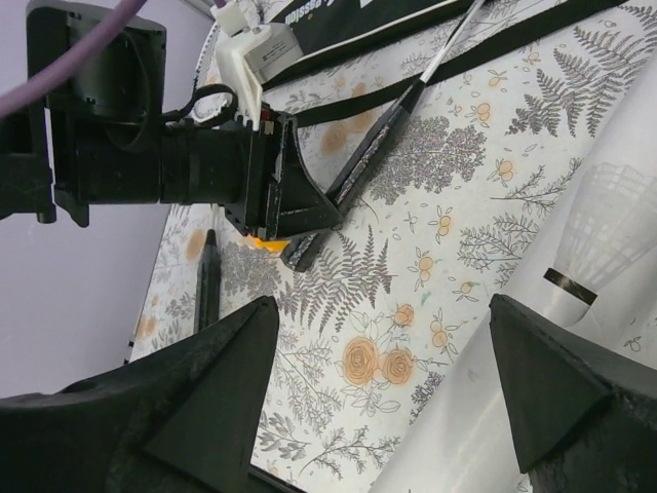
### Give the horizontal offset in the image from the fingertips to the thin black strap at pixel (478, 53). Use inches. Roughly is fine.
Right 3 inches

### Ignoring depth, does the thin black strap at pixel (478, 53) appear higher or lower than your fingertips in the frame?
Higher

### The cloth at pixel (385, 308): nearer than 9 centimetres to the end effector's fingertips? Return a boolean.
False

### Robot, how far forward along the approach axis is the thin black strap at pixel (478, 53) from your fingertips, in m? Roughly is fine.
0.28 metres

